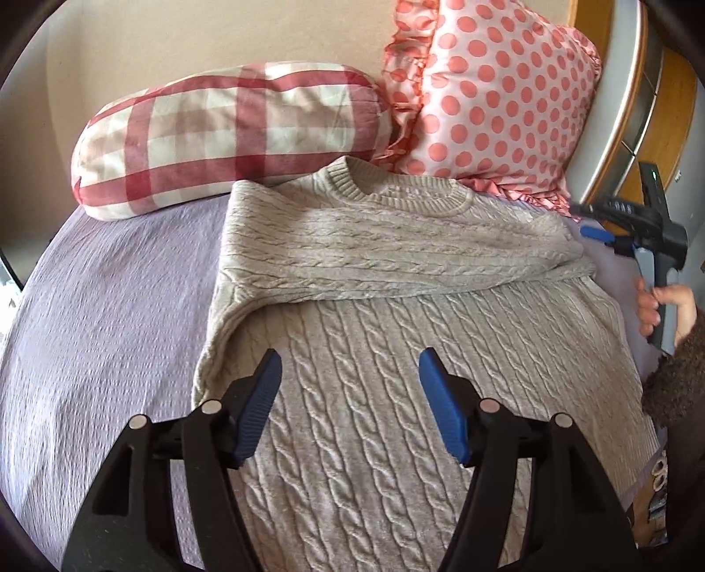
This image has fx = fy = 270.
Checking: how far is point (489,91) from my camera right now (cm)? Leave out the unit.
26.7
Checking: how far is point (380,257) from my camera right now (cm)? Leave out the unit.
23.0
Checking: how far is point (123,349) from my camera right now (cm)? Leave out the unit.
15.1
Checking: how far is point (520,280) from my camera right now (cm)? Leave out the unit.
25.3
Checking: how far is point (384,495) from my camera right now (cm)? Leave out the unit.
12.1
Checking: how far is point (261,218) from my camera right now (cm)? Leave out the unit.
24.2
